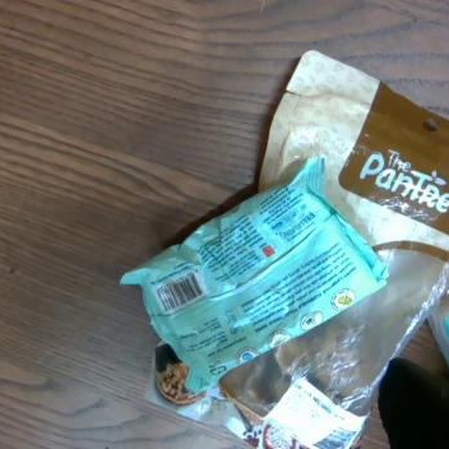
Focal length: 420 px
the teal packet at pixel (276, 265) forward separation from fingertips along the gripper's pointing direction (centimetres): 11
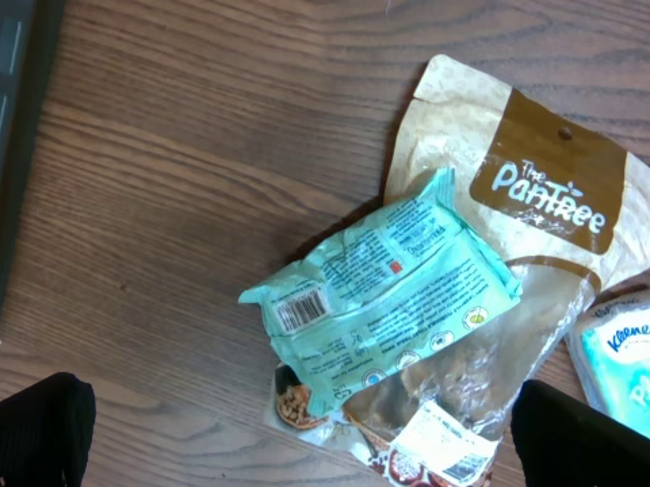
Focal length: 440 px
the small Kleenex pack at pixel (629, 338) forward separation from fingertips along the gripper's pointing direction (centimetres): 11
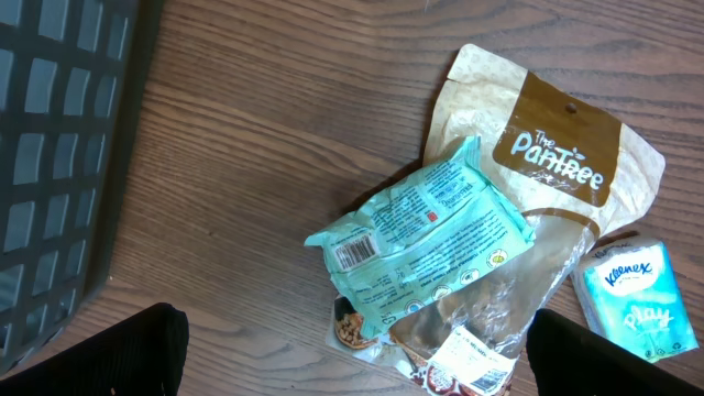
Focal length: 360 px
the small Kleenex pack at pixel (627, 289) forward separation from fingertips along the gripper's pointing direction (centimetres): 10
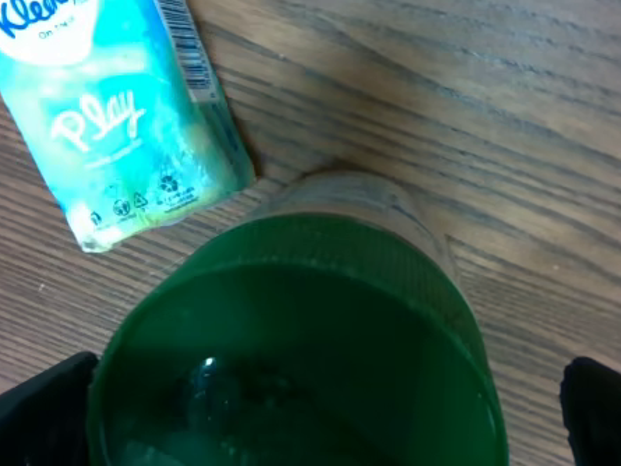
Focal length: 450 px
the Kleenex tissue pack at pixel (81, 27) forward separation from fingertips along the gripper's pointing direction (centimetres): 5
